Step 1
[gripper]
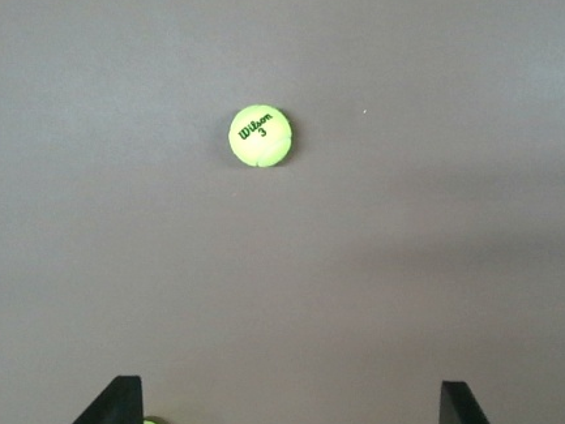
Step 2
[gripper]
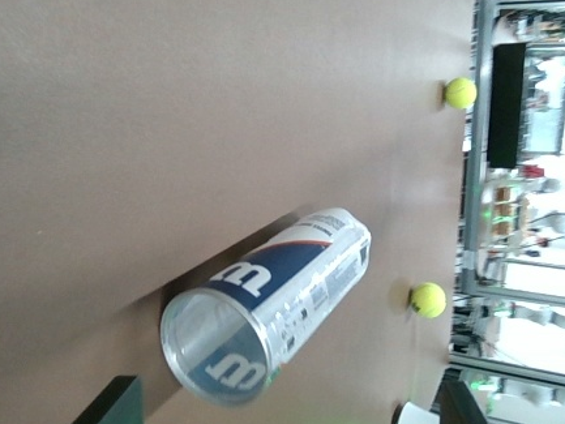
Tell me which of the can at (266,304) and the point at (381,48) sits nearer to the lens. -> can at (266,304)
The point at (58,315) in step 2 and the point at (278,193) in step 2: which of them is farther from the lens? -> point at (278,193) in step 2
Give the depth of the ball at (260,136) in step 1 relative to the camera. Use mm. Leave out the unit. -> 546
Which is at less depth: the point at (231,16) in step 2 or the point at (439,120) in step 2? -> point at (231,16) in step 2
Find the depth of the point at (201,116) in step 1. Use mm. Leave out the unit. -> 607
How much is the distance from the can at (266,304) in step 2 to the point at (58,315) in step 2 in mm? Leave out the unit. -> 111
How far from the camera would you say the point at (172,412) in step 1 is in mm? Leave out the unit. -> 672
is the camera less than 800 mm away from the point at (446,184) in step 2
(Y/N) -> N
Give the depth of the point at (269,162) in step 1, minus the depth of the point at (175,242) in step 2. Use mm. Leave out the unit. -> 247
